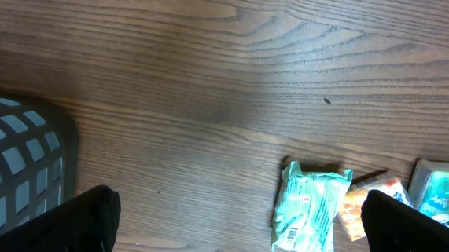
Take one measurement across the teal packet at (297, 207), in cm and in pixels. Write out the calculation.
Actual size ≈ 6.4 cm
Endpoints: (277, 203), (335, 215)
Apparent size = √((335 − 277)² + (215 − 203)²) = 59 px
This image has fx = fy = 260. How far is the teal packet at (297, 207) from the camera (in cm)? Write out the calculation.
Distance from the camera = focal length × actual size ÷ apparent size = 260 × 6.4 ÷ 59 = 28.2 cm
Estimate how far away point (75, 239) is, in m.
0.076
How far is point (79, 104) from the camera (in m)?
0.278
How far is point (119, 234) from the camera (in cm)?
31.8
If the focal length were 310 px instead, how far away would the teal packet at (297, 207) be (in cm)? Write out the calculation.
Distance from the camera = focal length × actual size ÷ apparent size = 310 × 6.4 ÷ 59 = 33.6 cm
